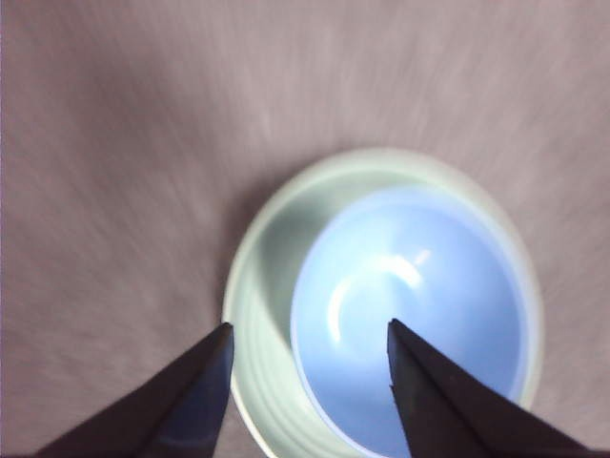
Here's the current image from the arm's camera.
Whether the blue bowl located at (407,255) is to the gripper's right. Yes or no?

yes

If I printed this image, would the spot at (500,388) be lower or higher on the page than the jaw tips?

lower

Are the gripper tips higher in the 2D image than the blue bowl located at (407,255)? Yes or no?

no

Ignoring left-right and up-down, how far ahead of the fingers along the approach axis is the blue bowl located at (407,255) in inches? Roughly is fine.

6 in

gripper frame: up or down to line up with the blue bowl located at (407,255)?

down

